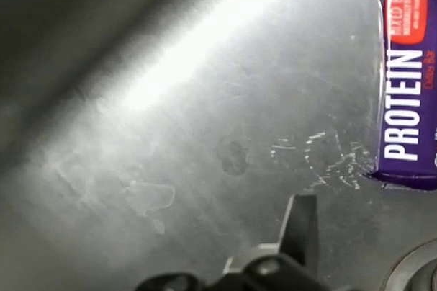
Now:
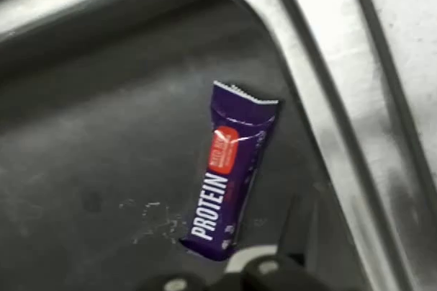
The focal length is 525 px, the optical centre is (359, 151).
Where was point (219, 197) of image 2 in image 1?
[416, 84]
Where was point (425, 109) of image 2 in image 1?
out of view
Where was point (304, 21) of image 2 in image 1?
out of view
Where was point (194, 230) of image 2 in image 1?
[387, 151]
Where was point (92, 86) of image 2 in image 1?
out of view
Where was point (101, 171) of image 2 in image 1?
[234, 108]
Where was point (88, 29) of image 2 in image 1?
out of view
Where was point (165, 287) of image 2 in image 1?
on the gripper
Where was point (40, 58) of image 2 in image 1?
out of view
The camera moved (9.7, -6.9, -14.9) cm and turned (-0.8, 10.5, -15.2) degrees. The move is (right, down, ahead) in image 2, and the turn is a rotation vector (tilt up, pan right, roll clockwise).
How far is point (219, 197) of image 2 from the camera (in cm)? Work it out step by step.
Same point in image 1: (416, 84)
Lens distortion: small
Corrected for the turn = (416, 84) rotated by (0.8, -10.5, 15.2) degrees = (337, 82)
Parallax in x = 337 - 219 = 118 px
Pixels from centre = 337 - 359 = -22 px
Depth = (focal length · move right - pixels from centre · move ahead) / parallax = (525 · 9.7 - (-22) · (-14.9)) / 118 = (5092.5 - 327.8) / 118 = 4764.7 / 118 = 40.4 cm
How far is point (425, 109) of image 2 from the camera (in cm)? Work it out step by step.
Same point in image 1: out of view, so can't triangulate
Estimated depth ≈ 25.8 cm
